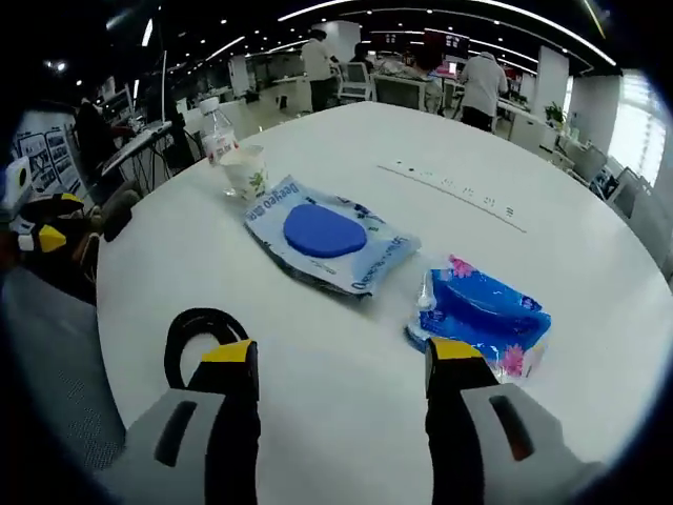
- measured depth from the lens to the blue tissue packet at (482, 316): 6.2 in
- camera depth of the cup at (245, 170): 10.8 in
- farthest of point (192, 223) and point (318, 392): point (192, 223)
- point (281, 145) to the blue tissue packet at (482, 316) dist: 21.2 in
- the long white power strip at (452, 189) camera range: 13.2 in
